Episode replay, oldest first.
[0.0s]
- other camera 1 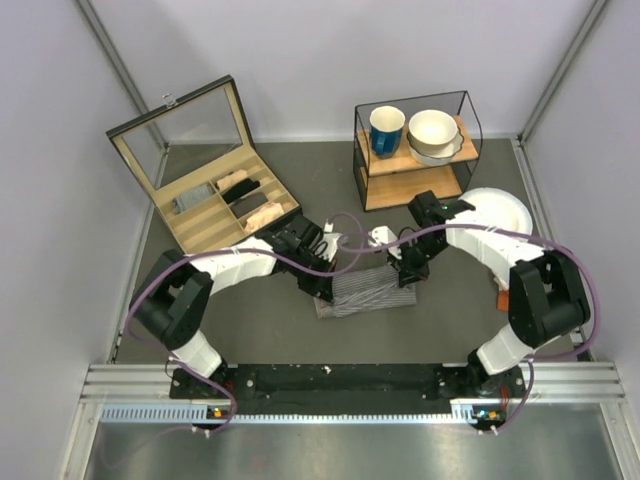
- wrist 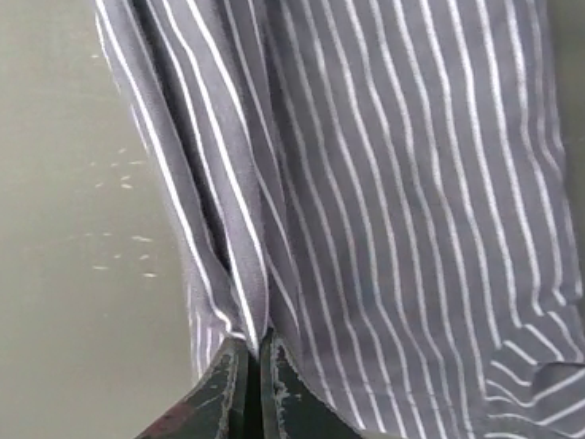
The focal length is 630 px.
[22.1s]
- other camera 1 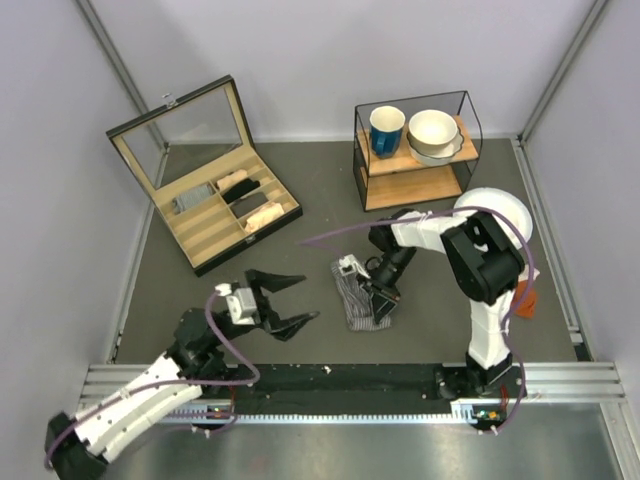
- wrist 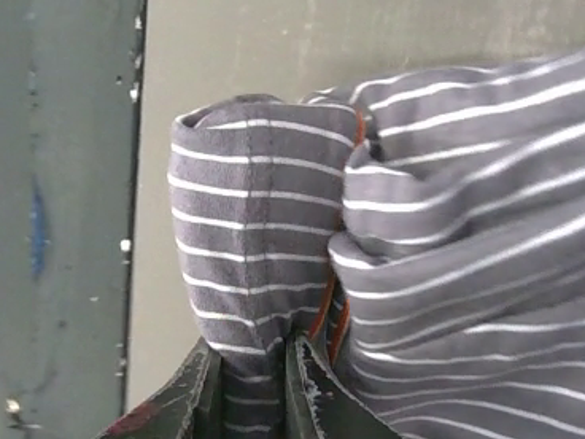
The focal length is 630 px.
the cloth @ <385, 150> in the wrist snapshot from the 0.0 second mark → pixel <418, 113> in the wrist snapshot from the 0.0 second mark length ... 14 mm
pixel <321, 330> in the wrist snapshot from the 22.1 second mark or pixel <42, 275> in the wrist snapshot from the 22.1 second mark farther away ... pixel <42, 275> in the wrist snapshot from the 22.1 second mark
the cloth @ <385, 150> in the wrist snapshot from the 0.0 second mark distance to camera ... 183 mm
